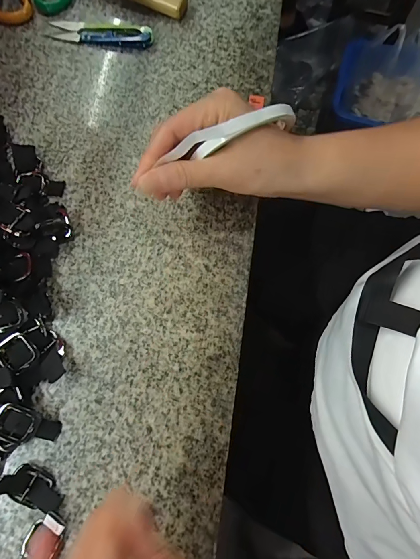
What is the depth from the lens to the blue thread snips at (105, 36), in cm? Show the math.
Opposite edges: (44, 34), (152, 42)
Physical size across the line of sight ≈ 11.8 cm
Size in the image = √((152 - 44)² + (42 - 34)²) = 108 px
Focal length ≈ 320 px
Distance = focal length · physical size / size in the image = 320 · 11.8 / 108 = 35.0 cm
